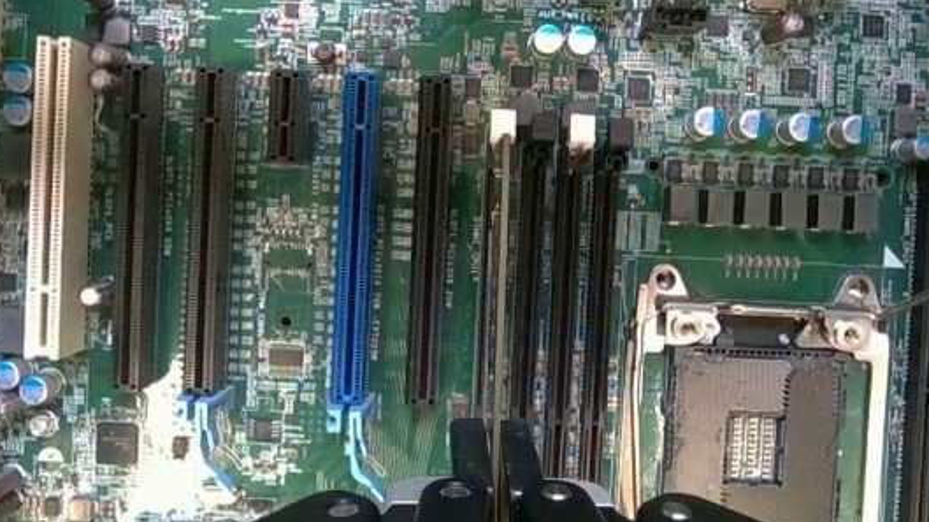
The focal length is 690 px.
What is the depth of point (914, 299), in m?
0.180
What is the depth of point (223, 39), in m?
0.196
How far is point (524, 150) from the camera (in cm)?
19.0
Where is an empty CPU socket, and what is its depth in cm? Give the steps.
Pixel: (754, 433)
Opposite edges: (634, 402), (886, 414)
Size in the image = sqrt((886 - 634)^2 + (414 - 402)^2) = 252 px
Actual size: about 7.3 cm
Distance = focal length * actual size / size in the image = 690 * 7.3 / 252 = 20.0 cm
